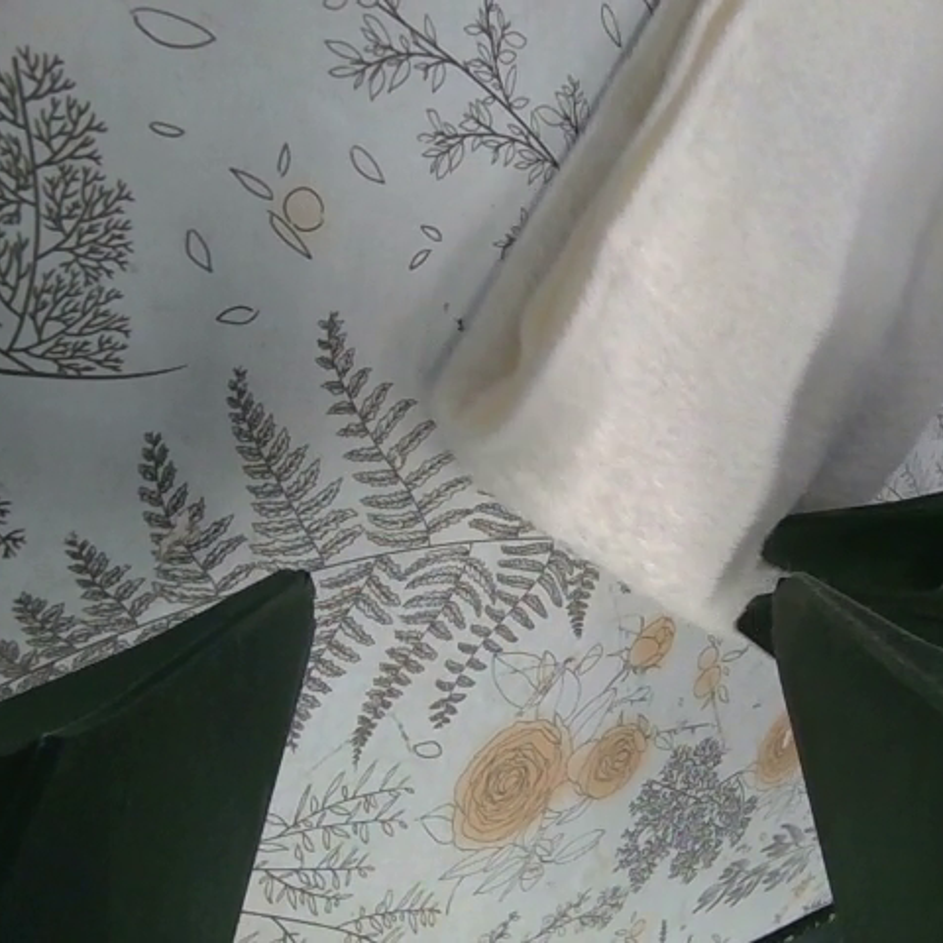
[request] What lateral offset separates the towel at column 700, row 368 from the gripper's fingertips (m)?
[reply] Right: 0.038 meters.
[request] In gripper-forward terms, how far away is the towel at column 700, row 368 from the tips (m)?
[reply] 0.074 meters.
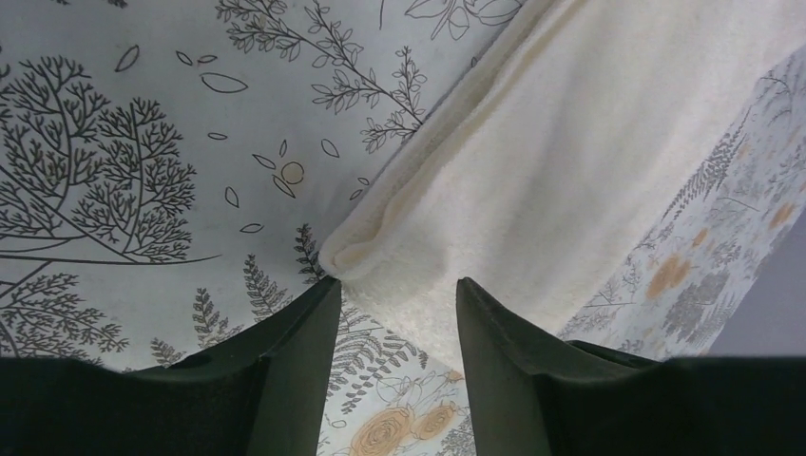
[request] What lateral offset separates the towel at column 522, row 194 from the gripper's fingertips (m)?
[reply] Right: 0.054 meters.
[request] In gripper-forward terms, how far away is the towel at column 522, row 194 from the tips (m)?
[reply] 0.048 meters.
